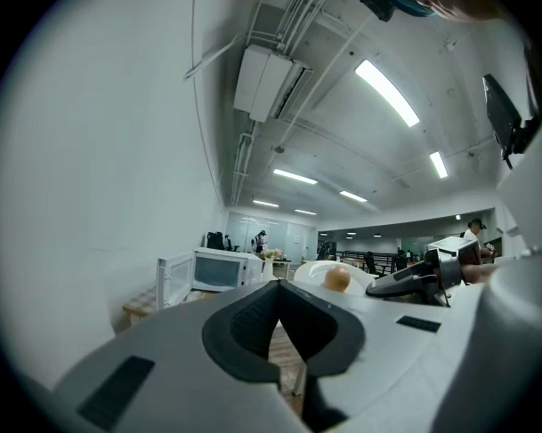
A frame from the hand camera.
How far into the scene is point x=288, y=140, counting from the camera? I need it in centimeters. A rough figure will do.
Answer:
Roughly 298 cm from the viewpoint.
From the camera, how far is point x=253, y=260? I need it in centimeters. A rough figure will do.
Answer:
The depth is 82 cm.
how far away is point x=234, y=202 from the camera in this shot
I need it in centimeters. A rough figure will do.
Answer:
About 537 cm.
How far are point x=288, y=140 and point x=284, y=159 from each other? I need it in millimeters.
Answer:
They're about 799 mm apart.
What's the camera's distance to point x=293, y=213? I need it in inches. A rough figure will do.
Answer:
Close to 229 in.
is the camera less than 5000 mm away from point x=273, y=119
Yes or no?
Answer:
yes
